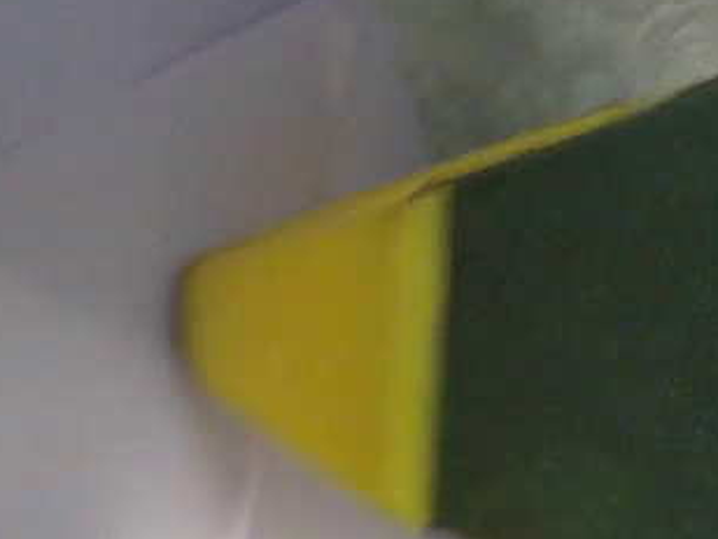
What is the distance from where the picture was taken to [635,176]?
8.9 cm

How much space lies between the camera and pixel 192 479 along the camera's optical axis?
120 mm

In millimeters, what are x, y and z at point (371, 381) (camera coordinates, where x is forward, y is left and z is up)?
(94, -1, -12)

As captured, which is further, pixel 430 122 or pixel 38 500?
pixel 430 122

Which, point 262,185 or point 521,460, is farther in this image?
point 262,185

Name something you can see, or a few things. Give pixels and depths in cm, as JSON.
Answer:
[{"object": "paper", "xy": [40, 43], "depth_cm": 10.3}]

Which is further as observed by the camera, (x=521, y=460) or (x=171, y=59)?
(x=171, y=59)

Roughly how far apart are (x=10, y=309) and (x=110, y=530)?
3.1 cm

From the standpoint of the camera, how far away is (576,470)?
92 millimetres

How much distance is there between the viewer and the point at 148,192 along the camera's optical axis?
0.374ft

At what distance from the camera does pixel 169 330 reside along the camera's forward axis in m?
0.117

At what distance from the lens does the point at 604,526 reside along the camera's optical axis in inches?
3.62

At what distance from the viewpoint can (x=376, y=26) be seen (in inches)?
5.56

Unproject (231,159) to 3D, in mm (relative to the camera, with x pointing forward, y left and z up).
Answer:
(123, 17, 14)

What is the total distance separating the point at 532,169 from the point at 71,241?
0.054m

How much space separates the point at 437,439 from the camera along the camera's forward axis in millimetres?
92

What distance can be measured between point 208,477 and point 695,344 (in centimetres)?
6.5
